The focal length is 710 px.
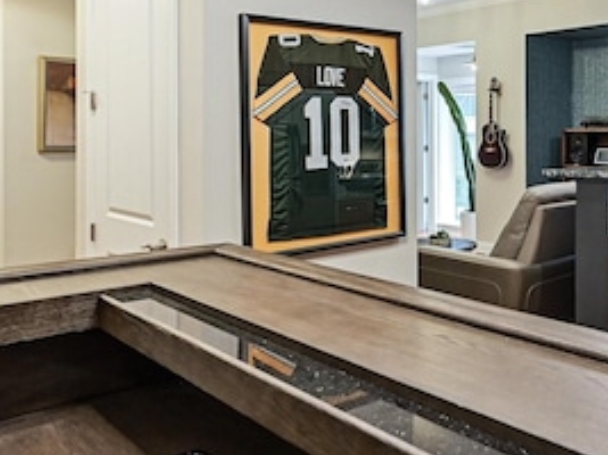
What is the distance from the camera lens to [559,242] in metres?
4.07

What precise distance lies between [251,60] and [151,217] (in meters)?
0.77

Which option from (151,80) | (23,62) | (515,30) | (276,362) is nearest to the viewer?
(276,362)

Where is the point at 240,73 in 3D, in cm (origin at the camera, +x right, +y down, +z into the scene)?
(-23, -58, 271)

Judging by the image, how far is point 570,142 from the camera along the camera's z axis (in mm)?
6587

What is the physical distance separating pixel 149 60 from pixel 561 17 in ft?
15.3

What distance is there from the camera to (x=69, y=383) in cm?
182

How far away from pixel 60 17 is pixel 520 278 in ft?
11.9

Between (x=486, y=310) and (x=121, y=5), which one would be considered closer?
(x=486, y=310)

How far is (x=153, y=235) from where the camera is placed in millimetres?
2988

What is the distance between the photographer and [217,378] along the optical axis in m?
1.14

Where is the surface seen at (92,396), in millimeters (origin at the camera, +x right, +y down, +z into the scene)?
(-482, 390, 1844)

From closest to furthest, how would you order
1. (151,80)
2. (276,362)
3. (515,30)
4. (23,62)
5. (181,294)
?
(276,362), (181,294), (151,80), (23,62), (515,30)

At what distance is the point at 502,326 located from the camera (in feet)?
3.81

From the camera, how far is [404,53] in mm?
3167

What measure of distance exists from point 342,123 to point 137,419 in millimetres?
1577

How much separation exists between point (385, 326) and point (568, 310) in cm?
331

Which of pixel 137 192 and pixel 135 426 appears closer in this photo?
pixel 135 426

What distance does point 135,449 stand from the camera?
160 cm

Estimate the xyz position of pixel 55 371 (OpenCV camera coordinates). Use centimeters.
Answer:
(-55, 32, 181)

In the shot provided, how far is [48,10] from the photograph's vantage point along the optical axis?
5151 millimetres

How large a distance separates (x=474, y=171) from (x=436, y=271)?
347 centimetres

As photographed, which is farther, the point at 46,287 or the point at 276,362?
the point at 46,287
